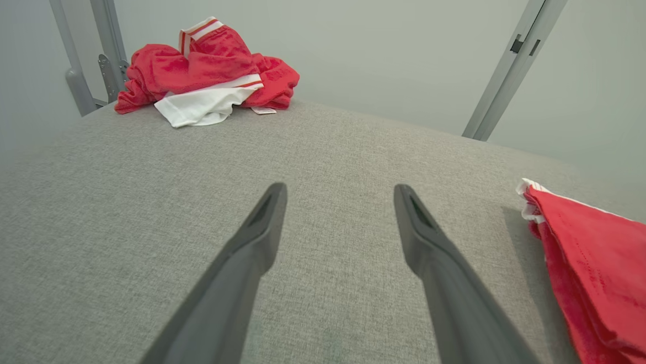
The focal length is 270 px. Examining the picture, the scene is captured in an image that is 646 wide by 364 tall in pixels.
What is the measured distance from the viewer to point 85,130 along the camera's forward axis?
29.4 cm

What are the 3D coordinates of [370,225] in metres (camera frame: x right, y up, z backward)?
(0.041, -0.037, -0.228)

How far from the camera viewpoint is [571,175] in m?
0.37

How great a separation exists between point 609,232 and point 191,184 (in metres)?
0.35

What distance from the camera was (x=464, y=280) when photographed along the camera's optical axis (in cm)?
6.6

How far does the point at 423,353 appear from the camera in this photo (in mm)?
160

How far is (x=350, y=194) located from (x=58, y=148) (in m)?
0.29

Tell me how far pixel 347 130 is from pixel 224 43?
0.18 metres

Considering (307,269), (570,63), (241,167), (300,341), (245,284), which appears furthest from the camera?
(570,63)

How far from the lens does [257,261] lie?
0.08m

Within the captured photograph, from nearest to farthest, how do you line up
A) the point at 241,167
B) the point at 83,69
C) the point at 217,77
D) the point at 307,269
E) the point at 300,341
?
the point at 300,341 < the point at 307,269 < the point at 241,167 < the point at 217,77 < the point at 83,69

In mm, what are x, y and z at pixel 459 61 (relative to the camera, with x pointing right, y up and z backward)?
(316, 278, -607)

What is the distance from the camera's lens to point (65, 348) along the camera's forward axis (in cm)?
14.1

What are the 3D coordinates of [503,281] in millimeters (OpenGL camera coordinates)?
(139, -77, -202)

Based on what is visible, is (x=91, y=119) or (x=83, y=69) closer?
(x=91, y=119)

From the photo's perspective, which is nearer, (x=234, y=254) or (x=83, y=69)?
(x=234, y=254)

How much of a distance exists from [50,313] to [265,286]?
0.403 feet

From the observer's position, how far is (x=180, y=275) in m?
0.18

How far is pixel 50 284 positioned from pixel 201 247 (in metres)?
0.09

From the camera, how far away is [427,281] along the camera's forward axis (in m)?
0.07

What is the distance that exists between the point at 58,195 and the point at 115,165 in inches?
1.88

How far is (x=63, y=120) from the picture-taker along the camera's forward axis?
0.66 metres

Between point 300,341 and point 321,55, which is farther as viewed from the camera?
point 321,55
